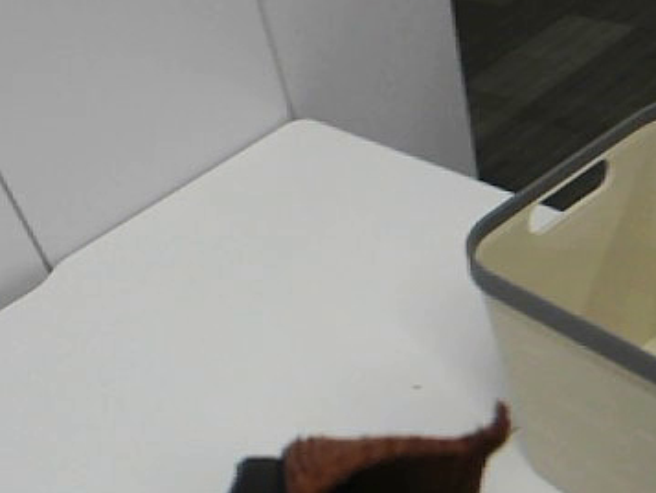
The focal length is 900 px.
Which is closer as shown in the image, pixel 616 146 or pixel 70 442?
pixel 616 146

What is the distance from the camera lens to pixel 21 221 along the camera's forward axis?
1041mm

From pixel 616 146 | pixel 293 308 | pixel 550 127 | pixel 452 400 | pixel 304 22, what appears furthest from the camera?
pixel 550 127

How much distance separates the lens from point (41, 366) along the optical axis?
0.938 meters

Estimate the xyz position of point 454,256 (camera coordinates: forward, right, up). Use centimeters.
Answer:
(92.5, 12.8, -1.1)

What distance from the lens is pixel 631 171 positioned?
0.683m

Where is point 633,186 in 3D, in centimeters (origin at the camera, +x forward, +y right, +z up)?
(68.9, 22.6, 4.4)

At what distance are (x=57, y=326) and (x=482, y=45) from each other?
6.538ft

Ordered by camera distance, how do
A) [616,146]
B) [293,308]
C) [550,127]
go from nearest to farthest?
[616,146] < [293,308] < [550,127]

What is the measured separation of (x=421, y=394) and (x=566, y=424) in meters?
0.196

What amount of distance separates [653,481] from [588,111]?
1.846 meters

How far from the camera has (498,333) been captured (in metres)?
0.607

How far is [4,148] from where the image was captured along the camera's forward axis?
0.997 meters

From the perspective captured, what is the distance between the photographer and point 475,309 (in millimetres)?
856

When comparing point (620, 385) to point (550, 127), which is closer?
point (620, 385)

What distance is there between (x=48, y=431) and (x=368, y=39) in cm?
72.5

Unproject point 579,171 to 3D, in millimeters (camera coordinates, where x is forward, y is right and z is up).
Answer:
(649, 176, 52)

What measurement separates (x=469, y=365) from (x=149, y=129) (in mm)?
525

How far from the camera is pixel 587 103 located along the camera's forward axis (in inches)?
91.35

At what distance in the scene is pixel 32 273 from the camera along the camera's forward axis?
1.071 m

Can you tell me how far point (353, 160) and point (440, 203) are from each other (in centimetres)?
15.6

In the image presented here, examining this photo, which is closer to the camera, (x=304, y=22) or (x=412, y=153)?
(x=304, y=22)

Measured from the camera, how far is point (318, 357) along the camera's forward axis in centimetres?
85.2
